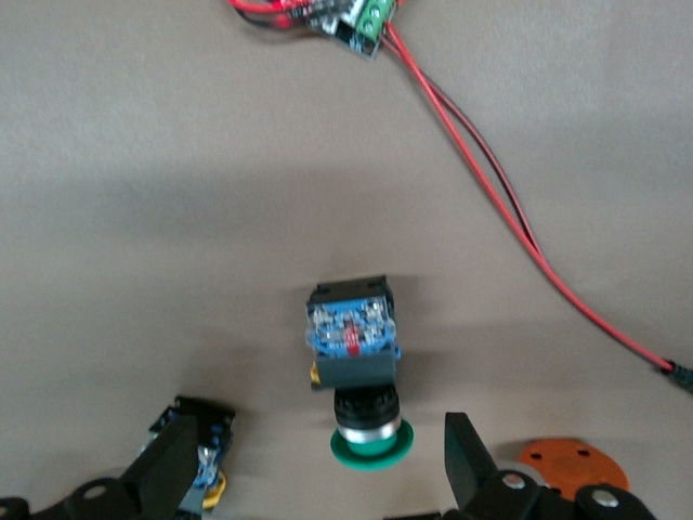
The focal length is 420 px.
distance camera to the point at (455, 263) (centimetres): 19
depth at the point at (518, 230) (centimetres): 18
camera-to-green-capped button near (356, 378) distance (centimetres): 18
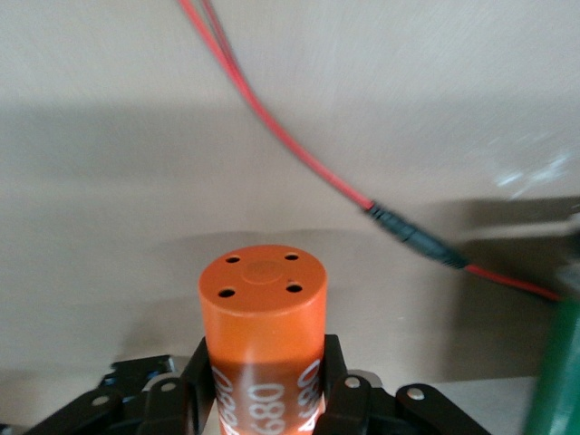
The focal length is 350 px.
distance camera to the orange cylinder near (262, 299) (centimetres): 11
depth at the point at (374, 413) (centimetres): 11
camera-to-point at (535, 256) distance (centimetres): 18
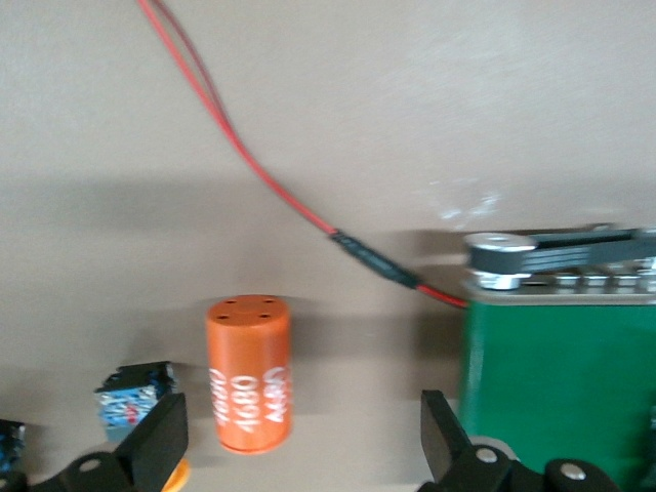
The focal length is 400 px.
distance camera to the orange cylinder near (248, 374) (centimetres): 21
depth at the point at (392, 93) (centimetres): 21
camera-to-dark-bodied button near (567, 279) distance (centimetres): 18
